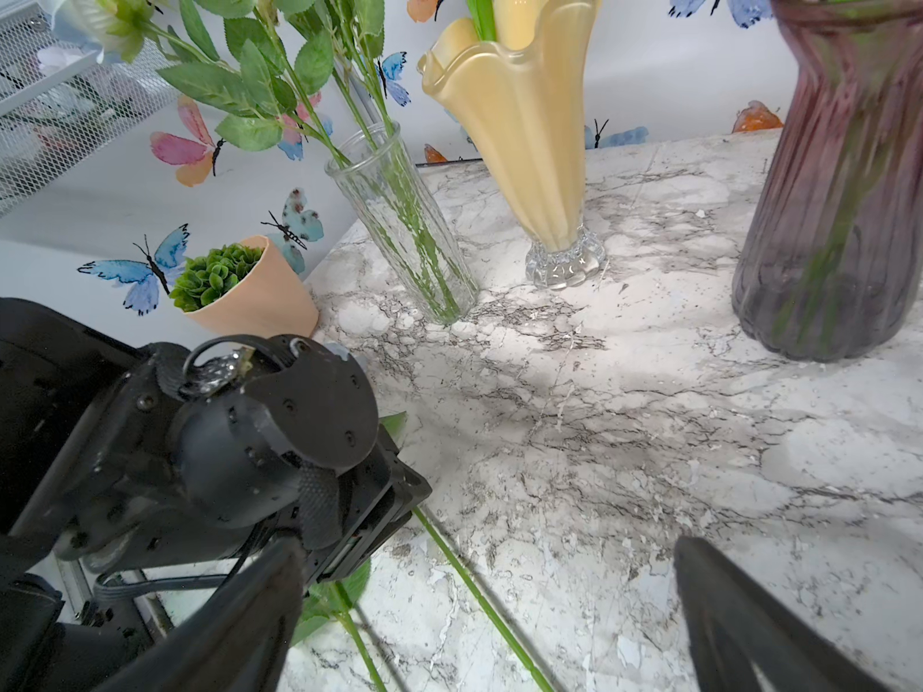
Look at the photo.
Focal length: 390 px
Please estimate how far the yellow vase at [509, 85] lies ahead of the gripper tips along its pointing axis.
25.2 cm

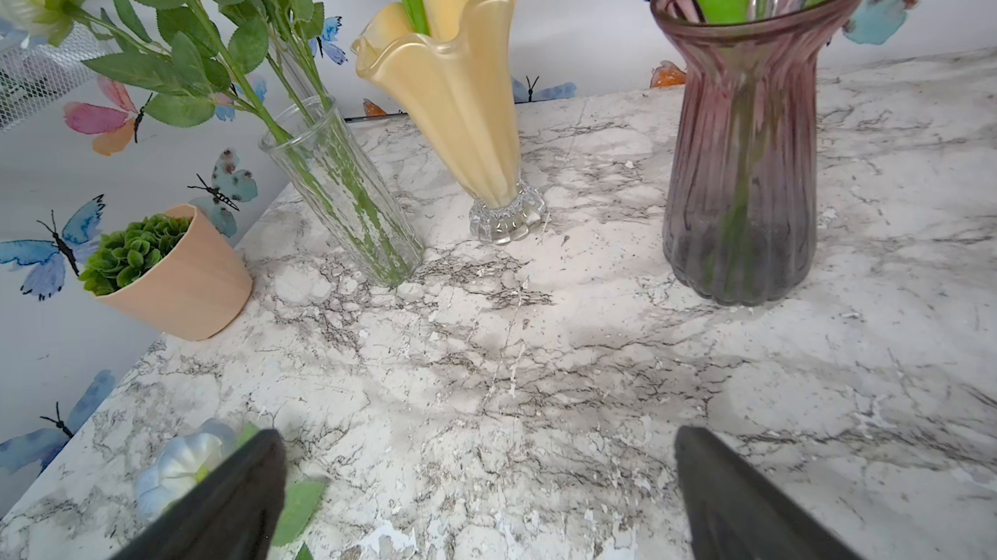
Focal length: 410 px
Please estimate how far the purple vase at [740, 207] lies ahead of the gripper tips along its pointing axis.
17.9 cm

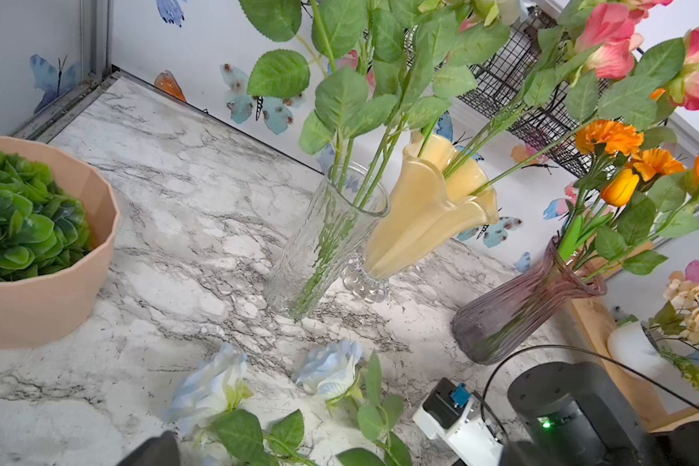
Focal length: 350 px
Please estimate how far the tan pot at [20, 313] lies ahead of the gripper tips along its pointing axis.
15.0 cm

